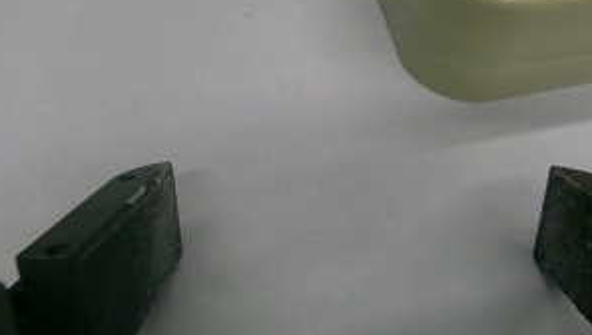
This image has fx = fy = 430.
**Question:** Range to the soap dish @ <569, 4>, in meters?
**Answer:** 0.092 m.

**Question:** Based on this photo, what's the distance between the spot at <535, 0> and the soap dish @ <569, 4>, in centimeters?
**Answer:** 0.9 cm.

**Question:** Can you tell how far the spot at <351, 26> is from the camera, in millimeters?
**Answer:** 132 mm.

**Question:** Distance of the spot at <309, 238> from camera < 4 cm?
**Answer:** No.

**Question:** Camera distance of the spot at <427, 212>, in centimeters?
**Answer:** 10.4 cm.

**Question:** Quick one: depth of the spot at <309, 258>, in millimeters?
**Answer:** 100 mm.

